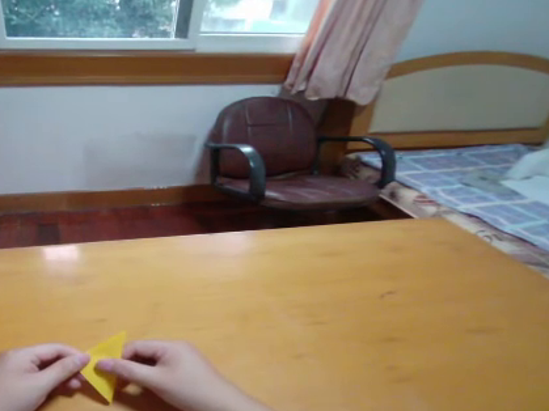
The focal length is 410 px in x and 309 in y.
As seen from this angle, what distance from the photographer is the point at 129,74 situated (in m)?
1.65

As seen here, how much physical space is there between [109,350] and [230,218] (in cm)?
171.8

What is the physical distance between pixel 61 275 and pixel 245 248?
0.30m

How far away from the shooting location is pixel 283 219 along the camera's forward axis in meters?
2.16

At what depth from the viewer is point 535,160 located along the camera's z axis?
207.7cm

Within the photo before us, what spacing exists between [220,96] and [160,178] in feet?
1.73

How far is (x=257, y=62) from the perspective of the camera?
1827 millimetres

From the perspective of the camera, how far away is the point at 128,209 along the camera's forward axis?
1.91 meters

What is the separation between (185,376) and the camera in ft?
1.12

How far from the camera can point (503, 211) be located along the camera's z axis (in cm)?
176.3

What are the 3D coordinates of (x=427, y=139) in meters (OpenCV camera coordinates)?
(0.619, -0.360, 2.274)

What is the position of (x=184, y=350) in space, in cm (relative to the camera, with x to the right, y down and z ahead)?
(-7.6, 18.0, 36.2)

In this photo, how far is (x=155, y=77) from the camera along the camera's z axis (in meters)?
1.70

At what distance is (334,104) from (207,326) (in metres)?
1.69

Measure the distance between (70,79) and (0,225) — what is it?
0.88m

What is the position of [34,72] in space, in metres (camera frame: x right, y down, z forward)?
(-0.872, -0.680, 1.459)

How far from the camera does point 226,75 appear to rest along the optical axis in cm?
182.3
